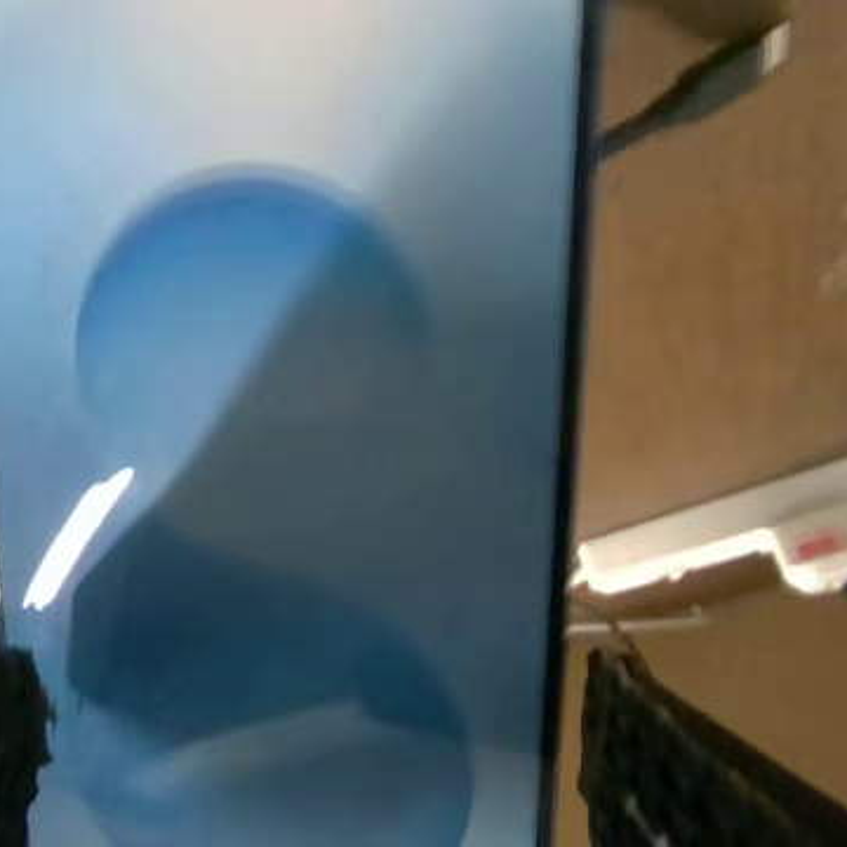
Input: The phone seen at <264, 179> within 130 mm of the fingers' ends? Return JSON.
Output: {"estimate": true}
